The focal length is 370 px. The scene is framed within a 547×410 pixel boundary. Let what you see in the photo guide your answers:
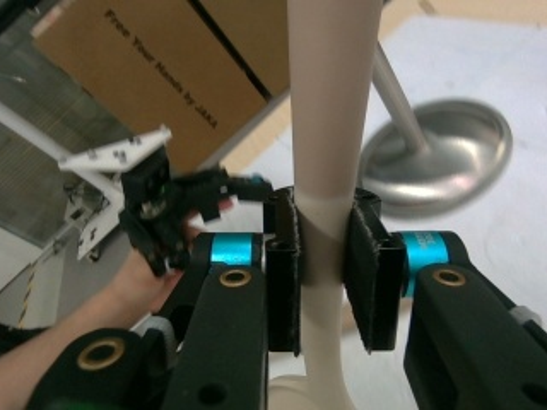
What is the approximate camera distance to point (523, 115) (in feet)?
1.033

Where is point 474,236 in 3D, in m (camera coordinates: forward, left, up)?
(0.280, -0.154, -0.024)

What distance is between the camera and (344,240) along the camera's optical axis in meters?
0.092

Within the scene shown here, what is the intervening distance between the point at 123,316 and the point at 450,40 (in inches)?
18.99

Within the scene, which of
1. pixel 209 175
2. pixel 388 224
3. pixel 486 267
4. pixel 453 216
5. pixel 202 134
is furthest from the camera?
pixel 202 134

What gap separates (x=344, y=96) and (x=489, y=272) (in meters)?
0.245

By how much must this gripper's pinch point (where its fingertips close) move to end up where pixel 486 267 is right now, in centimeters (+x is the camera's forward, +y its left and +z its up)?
(15.0, -14.2, -3.9)

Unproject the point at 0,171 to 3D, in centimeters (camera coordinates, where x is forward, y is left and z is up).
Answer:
(245.2, 178.7, 21.9)

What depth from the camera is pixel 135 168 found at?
12.82 inches

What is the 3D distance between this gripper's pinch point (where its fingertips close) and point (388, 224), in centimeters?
24.0

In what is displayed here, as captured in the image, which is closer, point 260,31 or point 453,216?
point 453,216

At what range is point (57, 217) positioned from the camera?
8.905ft

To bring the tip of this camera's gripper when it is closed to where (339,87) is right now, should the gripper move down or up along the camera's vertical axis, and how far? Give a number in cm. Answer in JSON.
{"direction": "up", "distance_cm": 2.8}

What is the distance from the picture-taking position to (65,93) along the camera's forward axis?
2.360 meters

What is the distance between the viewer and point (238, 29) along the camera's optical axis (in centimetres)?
178.0

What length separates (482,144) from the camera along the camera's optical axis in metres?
0.315

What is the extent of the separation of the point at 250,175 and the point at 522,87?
12.92 inches

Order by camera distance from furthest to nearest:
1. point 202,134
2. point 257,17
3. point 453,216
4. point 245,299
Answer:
point 202,134
point 257,17
point 453,216
point 245,299

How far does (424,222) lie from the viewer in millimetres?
313

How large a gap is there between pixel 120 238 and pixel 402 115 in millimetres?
2110

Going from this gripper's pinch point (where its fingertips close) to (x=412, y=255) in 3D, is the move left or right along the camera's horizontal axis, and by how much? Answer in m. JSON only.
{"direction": "right", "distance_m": 0.018}

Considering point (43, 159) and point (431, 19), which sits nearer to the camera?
point (431, 19)

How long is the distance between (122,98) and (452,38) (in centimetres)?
166.0

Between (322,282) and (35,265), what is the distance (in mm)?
3246

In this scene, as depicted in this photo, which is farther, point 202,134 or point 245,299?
point 202,134

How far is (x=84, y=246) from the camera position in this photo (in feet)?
7.098

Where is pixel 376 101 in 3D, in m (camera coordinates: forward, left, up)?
(0.449, -0.126, 0.126)
